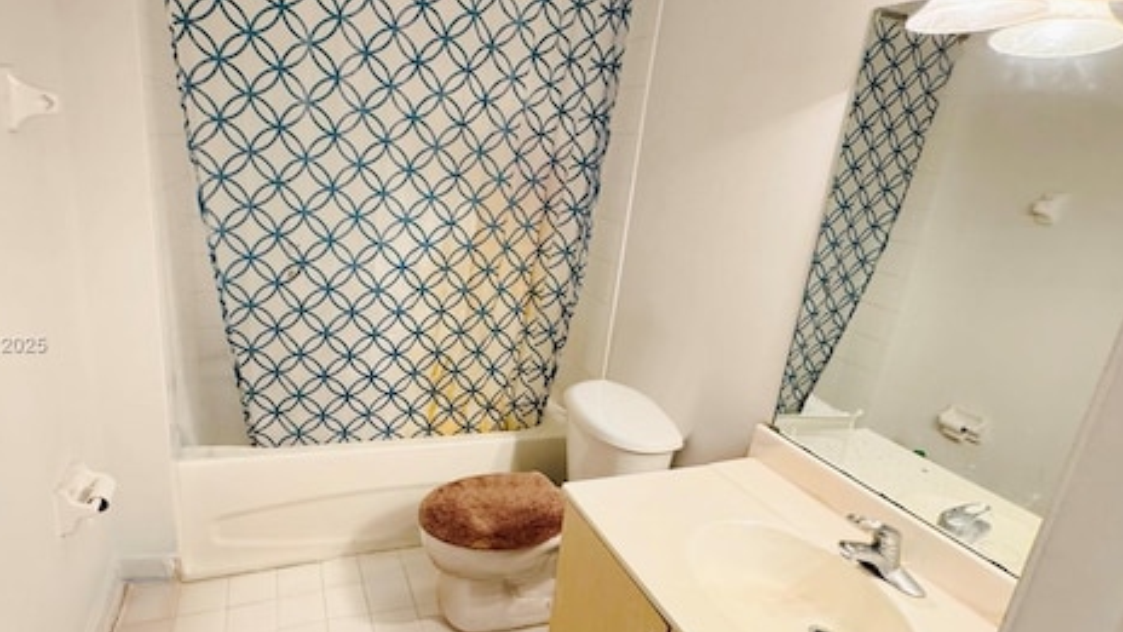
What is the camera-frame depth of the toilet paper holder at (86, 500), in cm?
138.9
